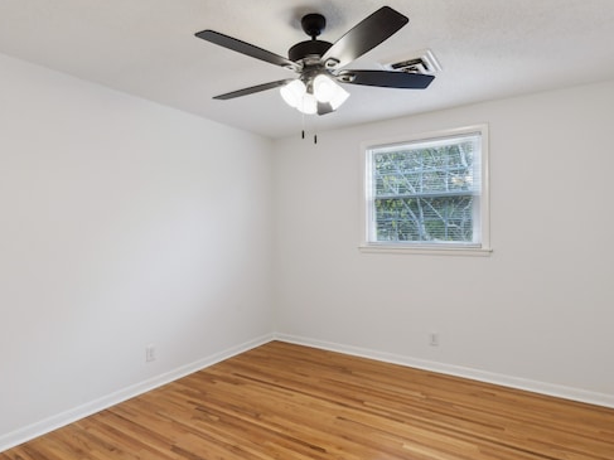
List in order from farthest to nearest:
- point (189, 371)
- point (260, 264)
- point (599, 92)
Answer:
1. point (260, 264)
2. point (189, 371)
3. point (599, 92)

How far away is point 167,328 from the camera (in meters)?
3.46

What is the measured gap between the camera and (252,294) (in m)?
4.41

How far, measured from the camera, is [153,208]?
11.0ft

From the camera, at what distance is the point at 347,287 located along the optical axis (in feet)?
13.6

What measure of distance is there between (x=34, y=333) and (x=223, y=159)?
2.21 metres

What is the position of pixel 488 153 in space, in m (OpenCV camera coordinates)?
(1.55, -0.66, 3.33)

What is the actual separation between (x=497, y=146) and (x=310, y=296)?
7.92ft

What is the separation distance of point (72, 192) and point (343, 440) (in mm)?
2467

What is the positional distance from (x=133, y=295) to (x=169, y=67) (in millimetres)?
1776

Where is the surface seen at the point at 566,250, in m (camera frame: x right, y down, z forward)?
(2.01, 0.16, 3.02)

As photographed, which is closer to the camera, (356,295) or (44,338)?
(44,338)

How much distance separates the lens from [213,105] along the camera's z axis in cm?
340

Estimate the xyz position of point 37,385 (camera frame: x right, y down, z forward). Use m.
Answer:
(-1.75, 1.01, 2.58)

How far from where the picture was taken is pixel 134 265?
3.20 metres

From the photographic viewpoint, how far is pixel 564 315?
3029 mm

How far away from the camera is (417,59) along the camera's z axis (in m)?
2.41

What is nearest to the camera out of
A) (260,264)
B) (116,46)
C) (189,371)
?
(116,46)

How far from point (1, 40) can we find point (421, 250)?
3389mm

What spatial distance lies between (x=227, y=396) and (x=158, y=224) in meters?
1.53

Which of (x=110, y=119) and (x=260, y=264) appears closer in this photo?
(x=110, y=119)

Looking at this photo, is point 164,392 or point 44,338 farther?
point 164,392

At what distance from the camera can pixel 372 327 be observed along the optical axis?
3980mm
